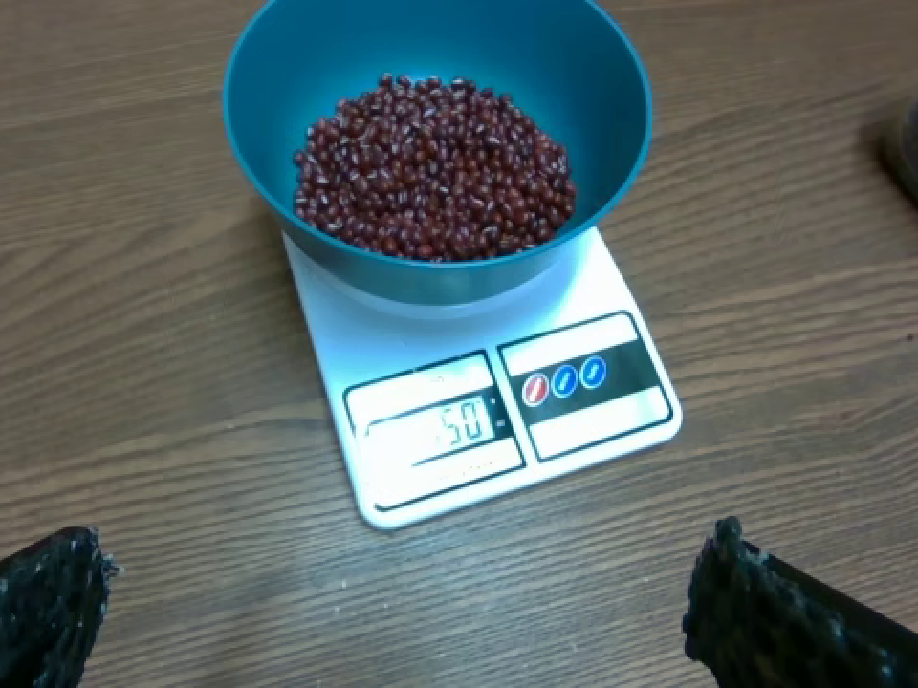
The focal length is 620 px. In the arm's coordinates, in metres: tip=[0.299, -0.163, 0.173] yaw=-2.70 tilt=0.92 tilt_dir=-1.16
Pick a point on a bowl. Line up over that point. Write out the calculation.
Bowl: pixel (437, 86)
Going straight down, the gripper lands at: (386, 619)
Error right in the picture ≈ 0.020 m
Error up in the picture ≈ 0.245 m
Picture right, in the arm's axes = (cos(yaw), sin(yaw)) = (cos(-2.70), sin(-2.70)) = (-0.904, -0.427)
Picture up, in the arm's axes = (-sin(yaw), cos(yaw)) = (0.427, -0.904)
Move = error right * picture right + error up * picture up = 0.020 * (-0.904, -0.427) + 0.245 * (0.427, -0.904) = (0.087, -0.230) m
New position = tip + move = (0.299, -0.163) + (0.087, -0.230) = (0.386, -0.393) m
Distance to move = sqrt(0.087^2 + (-0.230)^2) = 0.246 m
Already lined up (within 0.02 m)? 0.246 >= 0.02, so no
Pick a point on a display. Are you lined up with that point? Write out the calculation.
Display: pixel (446, 425)
Going straight down, the gripper lands at: (386, 619)
Error right in the picture ≈ 0.025 m
Error up in the picture ≈ 0.078 m
Picture right, in the arm's axes = (cos(yaw), sin(yaw)) = (cos(-2.70), sin(-2.70)) = (-0.904, -0.427)
Picture up, in the arm's axes = (-sin(yaw), cos(yaw)) = (0.427, -0.904)
Move = error right * picture right + error up * picture up = 0.025 * (-0.904, -0.427) + 0.078 * (0.427, -0.904) = (0.011, -0.081) m
New position = tip + move = (0.299, -0.163) + (0.011, -0.081) = (0.310, -0.244) m
Distance to move = sqrt(0.011^2 + (-0.081)^2) = 0.082 m
Lined up (within 0.02 m)? 0.082 >= 0.02, so no
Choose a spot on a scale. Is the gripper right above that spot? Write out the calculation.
Scale: pixel (599, 409)
Going straight down, the gripper lands at: (386, 619)
Error right in the picture ≈ 0.094 m
Error up in the picture ≈ 0.086 m
Picture right, in the arm's axes = (cos(yaw), sin(yaw)) = (cos(-2.70), sin(-2.70)) = (-0.904, -0.427)
Picture up, in the arm's axes = (-sin(yaw), cos(yaw)) = (0.427, -0.904)
Move = error right * picture right + error up * picture up = 0.094 * (-0.904, -0.427) + 0.086 * (0.427, -0.904) = (-0.048, -0.118) m
New position = tip + move = (0.299, -0.163) + (-0.048, -0.118) = (0.251, -0.281) m
Distance to move = sqrt((-0.048)^2 + (-0.118)^2) = 0.127 m
Lined up (within 0.02 m)? 0.127 >= 0.02, so no
